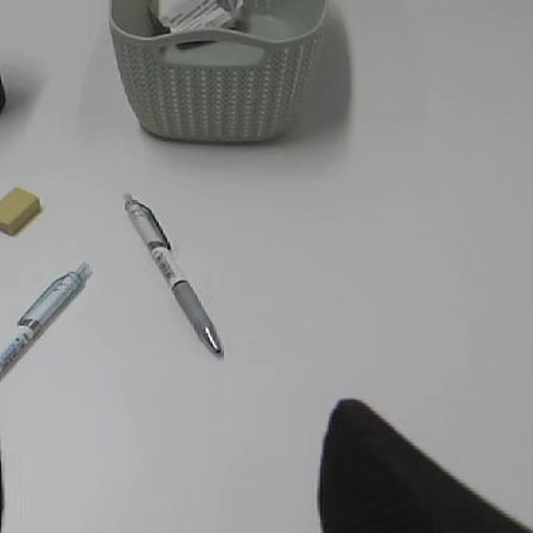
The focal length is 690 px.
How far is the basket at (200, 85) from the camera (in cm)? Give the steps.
Actual span ≈ 12.9 cm
Edge pixels: (121, 71), (311, 71)
Span in pixels = 311 − 121 = 190 px
Depth = focal length × actual span / span in pixels = 690 × 12.9 / 190 = 46.8 cm
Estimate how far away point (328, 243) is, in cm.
45.3
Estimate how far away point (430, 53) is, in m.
0.57
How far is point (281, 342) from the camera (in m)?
0.41
